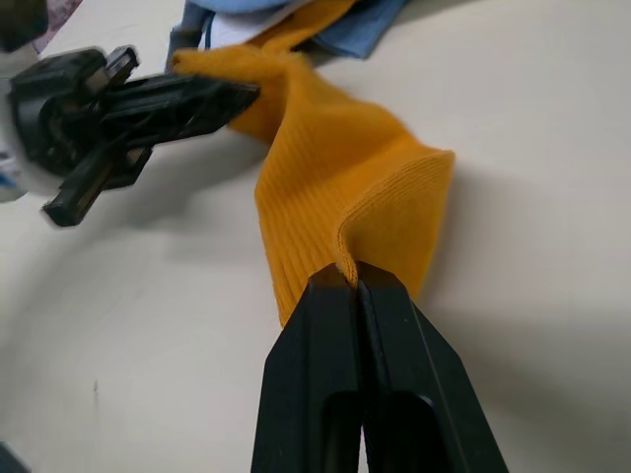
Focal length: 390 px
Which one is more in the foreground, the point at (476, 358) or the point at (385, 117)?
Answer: point at (476, 358)
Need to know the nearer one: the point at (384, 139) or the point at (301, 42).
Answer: point at (384, 139)
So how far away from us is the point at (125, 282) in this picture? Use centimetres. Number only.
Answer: 21.3
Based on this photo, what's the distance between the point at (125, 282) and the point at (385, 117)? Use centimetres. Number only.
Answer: 16.3
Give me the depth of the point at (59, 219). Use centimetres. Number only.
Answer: 15.8
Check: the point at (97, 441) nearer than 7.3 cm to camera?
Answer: nope
